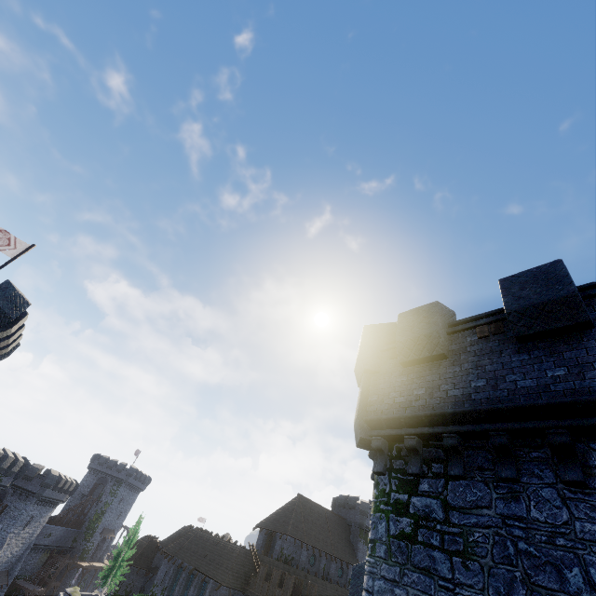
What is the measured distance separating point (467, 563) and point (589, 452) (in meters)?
3.04

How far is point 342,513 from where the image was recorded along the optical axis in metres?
51.0

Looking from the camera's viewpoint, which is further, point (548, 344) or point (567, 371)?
point (548, 344)

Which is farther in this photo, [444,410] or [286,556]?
[286,556]

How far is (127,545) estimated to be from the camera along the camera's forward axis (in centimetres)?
4062

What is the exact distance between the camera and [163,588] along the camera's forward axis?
35.0m

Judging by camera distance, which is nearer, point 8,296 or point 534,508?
point 534,508

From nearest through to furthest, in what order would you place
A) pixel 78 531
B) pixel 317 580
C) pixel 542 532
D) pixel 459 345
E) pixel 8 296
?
1. pixel 542 532
2. pixel 459 345
3. pixel 8 296
4. pixel 317 580
5. pixel 78 531

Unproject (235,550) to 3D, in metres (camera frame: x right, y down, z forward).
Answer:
(-7.00, 28.16, 33.19)

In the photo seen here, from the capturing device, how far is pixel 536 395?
240 inches

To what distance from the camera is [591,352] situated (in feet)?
19.4

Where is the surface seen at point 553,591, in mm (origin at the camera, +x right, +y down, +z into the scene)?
(4008, 4606, 4672)

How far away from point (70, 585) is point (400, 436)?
8547cm

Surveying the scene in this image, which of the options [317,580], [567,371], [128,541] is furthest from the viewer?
[128,541]

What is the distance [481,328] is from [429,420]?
2793 mm

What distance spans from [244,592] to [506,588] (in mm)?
36292

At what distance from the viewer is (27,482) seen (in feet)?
145

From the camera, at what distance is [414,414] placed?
25.1 feet

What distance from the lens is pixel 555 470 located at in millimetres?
5543

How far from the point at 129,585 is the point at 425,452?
57.9 metres

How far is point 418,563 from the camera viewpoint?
6090 millimetres

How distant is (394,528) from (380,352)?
4.73m

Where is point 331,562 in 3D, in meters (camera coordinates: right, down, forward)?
(4.64, 37.04, 41.81)
